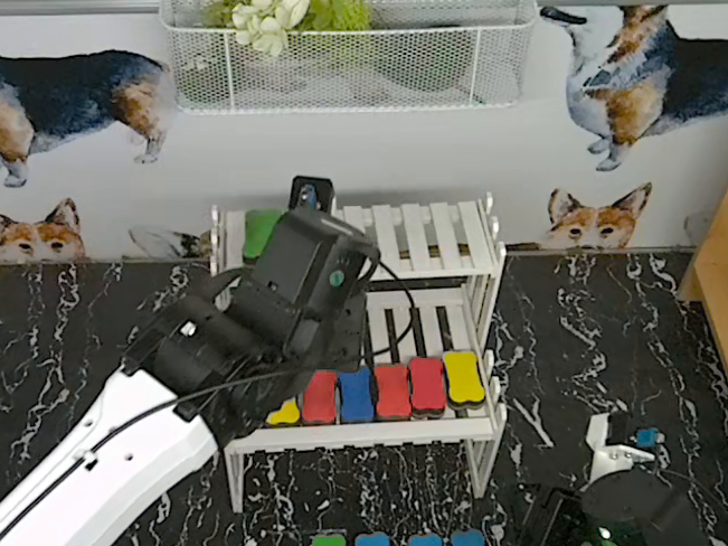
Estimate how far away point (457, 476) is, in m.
1.01
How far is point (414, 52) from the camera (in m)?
0.87
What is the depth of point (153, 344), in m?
0.49
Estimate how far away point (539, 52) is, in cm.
100.5
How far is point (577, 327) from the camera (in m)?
1.16
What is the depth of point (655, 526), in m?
0.57
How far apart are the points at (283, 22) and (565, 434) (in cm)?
59.4
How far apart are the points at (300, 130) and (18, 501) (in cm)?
76.9
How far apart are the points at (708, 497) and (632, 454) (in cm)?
36.6
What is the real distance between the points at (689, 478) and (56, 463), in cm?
80.8
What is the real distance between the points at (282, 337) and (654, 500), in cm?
28.7
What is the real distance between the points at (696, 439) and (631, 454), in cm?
40.3
